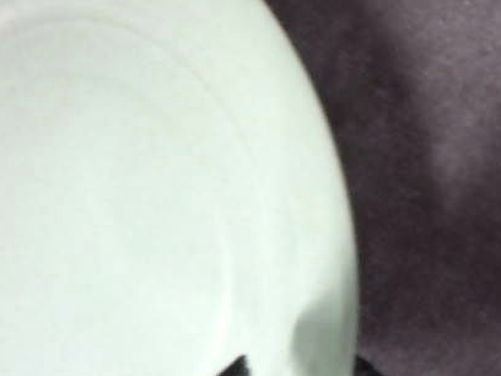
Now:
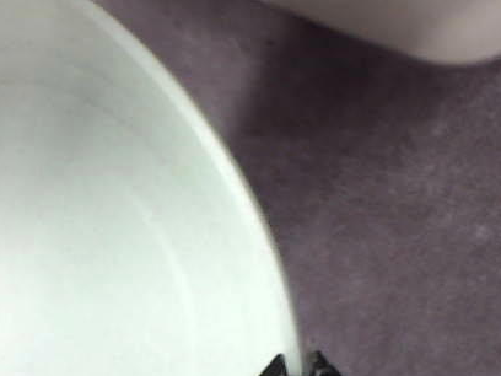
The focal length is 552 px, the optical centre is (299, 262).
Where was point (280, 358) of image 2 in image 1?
on the gripper
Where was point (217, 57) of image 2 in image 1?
out of view
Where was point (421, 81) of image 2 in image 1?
out of view
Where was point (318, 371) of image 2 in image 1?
on the gripper
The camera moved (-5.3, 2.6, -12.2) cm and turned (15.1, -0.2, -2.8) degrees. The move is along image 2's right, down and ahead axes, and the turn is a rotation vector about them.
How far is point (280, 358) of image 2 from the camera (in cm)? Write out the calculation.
Same point in image 1: it moves with the camera, so can't triangulate
Depth ≈ 12.5 cm
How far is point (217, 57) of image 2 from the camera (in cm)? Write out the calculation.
Same point in image 1: out of view, so can't triangulate
Depth ≈ 32.5 cm
